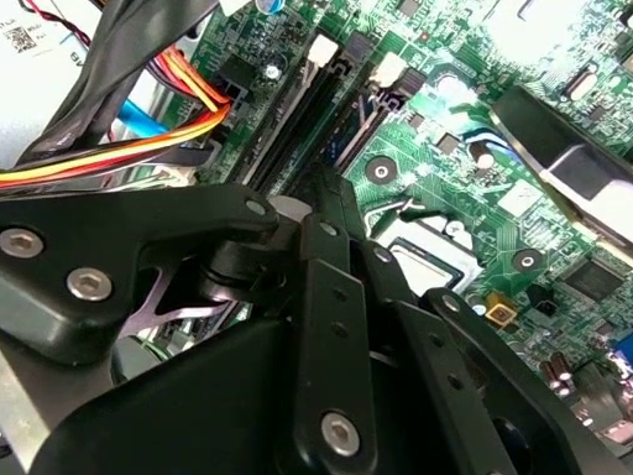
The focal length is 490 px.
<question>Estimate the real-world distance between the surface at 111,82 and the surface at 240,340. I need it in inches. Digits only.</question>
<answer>2.7</answer>
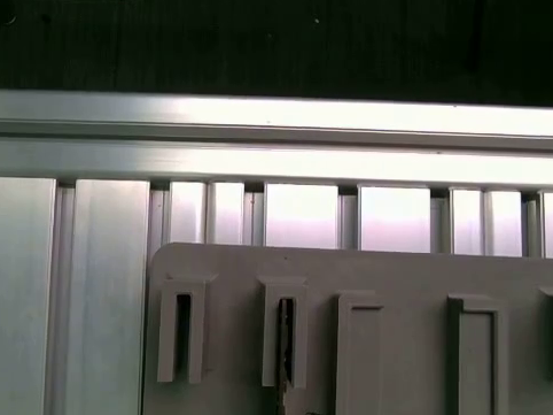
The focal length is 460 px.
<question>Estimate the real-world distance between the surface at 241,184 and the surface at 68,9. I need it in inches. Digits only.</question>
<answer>40.8</answer>
